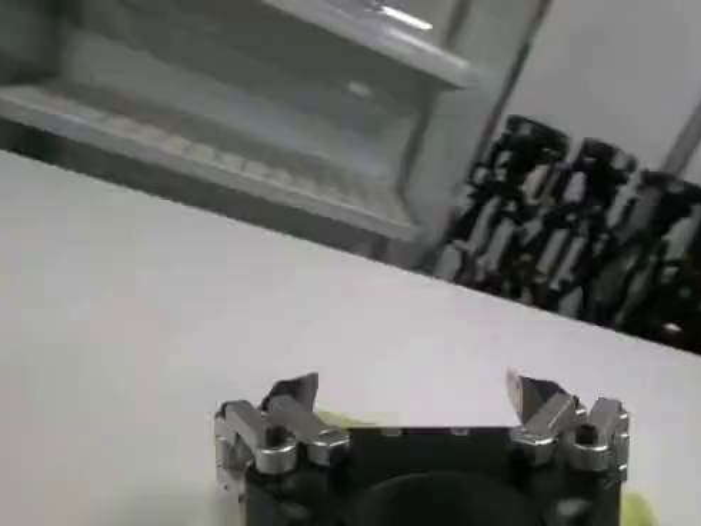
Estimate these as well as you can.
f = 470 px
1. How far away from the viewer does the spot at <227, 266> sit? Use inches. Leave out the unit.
18.5
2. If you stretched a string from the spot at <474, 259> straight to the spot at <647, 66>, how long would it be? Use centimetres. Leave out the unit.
104.6
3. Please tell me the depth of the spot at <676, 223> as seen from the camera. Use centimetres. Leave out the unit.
134.4
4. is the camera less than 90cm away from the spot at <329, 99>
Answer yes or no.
No
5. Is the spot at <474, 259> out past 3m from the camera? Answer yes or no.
No
